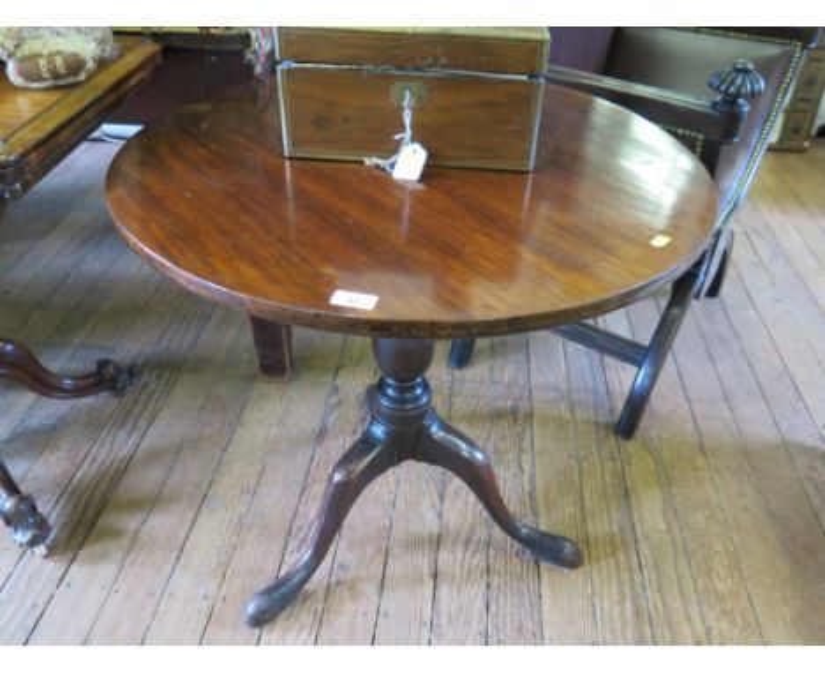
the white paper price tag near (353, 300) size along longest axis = 5 cm.
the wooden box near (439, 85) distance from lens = 144 cm.
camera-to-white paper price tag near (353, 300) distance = 123 cm.
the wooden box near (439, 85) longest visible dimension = 37 cm.
